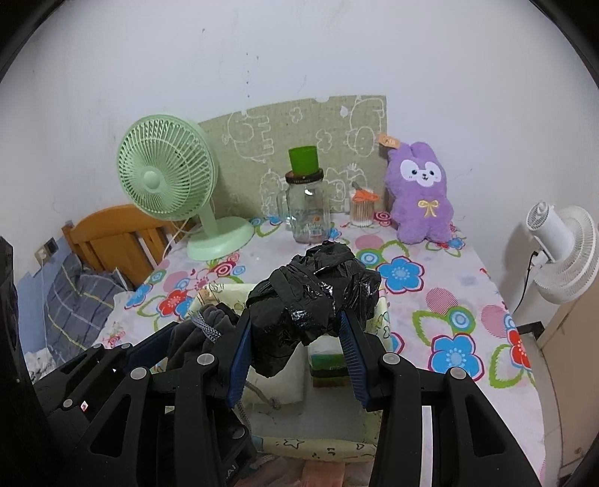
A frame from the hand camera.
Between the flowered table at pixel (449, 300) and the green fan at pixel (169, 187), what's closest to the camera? The flowered table.
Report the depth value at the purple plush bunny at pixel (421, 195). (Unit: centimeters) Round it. 38 cm.
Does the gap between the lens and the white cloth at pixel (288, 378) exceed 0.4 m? No.
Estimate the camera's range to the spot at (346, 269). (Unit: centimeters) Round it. 12 cm.
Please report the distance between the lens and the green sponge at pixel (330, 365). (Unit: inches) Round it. 7 in.
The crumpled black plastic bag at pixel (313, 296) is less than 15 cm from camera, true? Yes.
